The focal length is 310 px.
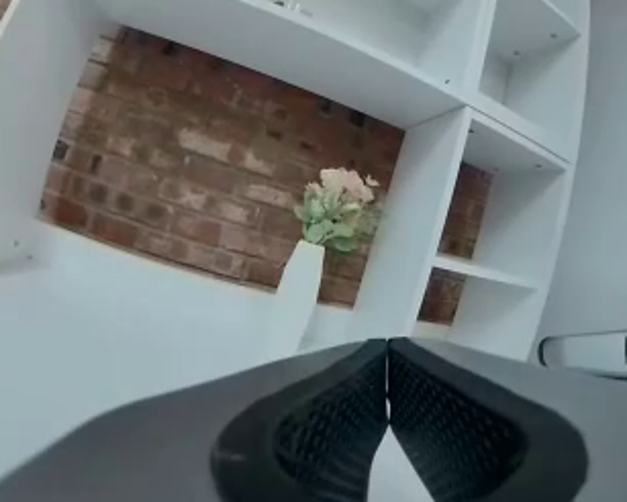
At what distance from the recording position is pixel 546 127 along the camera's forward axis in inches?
20.78

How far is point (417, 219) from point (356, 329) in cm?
28.4

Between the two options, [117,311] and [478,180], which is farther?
[478,180]

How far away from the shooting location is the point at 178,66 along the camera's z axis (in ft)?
1.992

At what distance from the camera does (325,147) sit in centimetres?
69.3

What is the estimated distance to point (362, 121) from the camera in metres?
0.692

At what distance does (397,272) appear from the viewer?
1.747ft

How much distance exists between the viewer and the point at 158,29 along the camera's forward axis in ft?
1.646

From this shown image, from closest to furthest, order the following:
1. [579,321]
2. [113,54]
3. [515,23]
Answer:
[515,23], [113,54], [579,321]

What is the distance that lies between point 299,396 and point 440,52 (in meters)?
0.657

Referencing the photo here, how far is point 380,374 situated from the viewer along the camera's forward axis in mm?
107

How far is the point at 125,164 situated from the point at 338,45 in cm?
53.0

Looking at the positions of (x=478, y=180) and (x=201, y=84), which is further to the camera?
(x=478, y=180)

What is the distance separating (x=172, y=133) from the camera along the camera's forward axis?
639mm

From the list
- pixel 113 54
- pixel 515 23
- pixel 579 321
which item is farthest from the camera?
pixel 579 321

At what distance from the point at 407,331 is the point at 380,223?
26.4 cm

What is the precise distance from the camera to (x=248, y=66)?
569 millimetres

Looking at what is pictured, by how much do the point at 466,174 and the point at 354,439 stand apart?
813 millimetres

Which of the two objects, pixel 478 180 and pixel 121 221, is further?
pixel 478 180

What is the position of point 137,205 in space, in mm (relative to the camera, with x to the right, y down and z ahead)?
(-391, -89, 661)

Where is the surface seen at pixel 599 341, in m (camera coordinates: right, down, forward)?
(0.182, 0.071, 0.151)

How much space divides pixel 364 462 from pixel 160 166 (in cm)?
70.0

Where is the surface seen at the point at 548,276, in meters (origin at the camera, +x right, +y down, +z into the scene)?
(0.452, 0.069, 0.502)
